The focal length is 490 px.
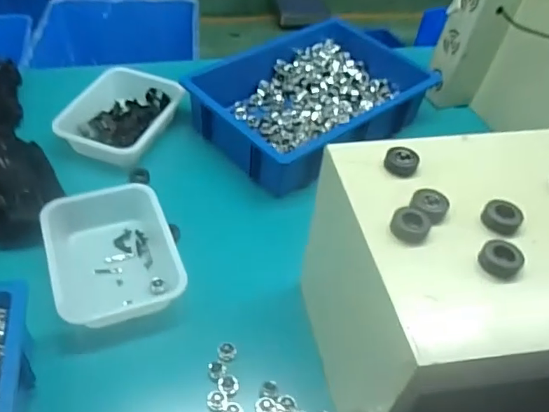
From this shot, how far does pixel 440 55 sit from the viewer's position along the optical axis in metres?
1.234

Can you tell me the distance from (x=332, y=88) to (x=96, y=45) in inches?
47.28

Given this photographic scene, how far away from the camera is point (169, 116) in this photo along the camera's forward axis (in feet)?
3.449

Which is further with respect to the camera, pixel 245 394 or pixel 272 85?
pixel 272 85

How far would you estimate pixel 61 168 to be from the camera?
3.206ft

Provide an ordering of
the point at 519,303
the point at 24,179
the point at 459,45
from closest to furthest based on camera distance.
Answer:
1. the point at 519,303
2. the point at 24,179
3. the point at 459,45

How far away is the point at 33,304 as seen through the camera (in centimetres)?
75.3

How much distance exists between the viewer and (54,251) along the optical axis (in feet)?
2.401

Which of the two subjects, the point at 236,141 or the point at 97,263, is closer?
the point at 97,263

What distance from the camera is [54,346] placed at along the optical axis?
0.708 metres

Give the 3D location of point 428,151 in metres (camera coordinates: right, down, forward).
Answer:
(0.190, -0.066, 0.633)

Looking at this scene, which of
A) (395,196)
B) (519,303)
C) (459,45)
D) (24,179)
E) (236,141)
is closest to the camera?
(519,303)

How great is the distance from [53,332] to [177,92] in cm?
58.6

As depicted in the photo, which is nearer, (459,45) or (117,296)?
(117,296)

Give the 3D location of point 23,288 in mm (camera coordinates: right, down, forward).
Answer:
(-327, 107, 616)

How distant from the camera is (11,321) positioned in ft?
1.921

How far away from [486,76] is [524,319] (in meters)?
0.932

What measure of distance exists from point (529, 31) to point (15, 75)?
3.785 feet

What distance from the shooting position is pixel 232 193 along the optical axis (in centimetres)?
101.1

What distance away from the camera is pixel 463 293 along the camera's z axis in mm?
468

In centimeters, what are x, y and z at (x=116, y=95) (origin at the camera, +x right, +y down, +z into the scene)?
(-36.5, -25.3, 113.6)

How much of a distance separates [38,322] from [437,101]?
3.311ft

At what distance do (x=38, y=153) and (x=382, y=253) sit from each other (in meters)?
0.696
